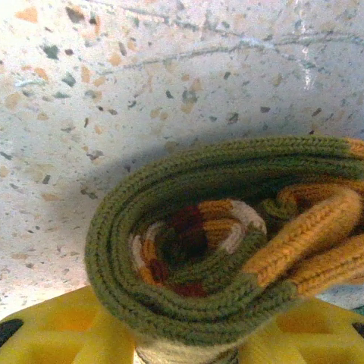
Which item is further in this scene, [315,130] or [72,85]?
[315,130]

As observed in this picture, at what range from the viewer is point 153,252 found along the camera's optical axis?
0.248 ft

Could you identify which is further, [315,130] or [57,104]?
[315,130]

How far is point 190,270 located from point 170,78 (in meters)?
0.046

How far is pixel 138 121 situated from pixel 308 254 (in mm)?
50

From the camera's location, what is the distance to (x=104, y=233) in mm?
71

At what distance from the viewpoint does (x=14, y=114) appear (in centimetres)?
6.2

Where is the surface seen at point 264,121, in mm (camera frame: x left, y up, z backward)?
(-23, 17, -81)

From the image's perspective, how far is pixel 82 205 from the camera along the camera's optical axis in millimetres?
83

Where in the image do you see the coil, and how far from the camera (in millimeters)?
(188, 250), 83 millimeters

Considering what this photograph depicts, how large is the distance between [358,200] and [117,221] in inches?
2.25

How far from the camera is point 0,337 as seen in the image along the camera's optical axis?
5.8 cm

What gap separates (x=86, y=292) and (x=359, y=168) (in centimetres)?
7.7

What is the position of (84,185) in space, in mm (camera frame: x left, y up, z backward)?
(26, -1, -79)

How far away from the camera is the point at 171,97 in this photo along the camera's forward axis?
6.9cm

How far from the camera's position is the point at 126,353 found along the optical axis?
6.5 centimetres

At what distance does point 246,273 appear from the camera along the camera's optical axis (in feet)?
0.203
